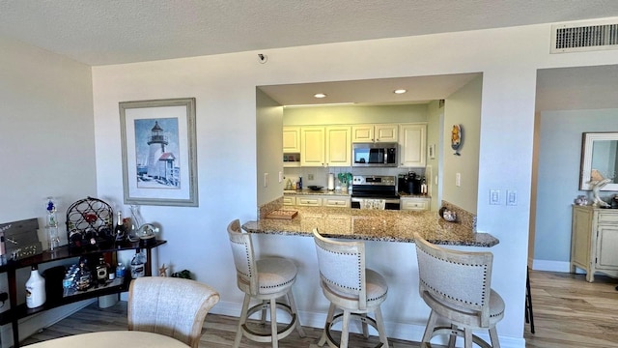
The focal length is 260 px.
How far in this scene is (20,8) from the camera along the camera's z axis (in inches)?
62.8

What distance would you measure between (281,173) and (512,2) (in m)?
2.32

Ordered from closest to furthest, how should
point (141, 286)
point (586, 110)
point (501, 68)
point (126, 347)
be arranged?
point (126, 347), point (141, 286), point (501, 68), point (586, 110)

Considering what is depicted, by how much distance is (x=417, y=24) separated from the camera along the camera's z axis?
1794 mm

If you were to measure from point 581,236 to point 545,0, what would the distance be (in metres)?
3.15

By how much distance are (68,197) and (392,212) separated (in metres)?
3.12

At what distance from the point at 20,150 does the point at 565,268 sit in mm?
5962

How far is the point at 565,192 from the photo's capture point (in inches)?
131

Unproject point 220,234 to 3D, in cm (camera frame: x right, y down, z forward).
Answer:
(-83, 57, 242)

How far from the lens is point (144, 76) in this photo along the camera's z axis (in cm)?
247

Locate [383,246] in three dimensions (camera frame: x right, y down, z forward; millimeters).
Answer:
(612, 588, 2113)

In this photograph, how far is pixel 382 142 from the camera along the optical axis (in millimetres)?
4395

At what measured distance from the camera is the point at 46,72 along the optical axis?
2217 millimetres

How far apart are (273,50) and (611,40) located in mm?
2374

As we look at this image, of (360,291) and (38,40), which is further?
(38,40)

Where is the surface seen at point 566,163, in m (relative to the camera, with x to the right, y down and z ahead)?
(3.28, -0.13, 3.30)

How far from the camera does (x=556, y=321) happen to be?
234cm

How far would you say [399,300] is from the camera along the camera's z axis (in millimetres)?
2119

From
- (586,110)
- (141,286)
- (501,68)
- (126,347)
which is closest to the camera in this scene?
(126,347)

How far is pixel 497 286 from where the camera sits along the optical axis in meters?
1.96

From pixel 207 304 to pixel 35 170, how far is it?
215cm

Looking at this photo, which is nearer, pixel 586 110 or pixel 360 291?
pixel 360 291

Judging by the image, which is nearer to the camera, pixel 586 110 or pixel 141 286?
pixel 141 286
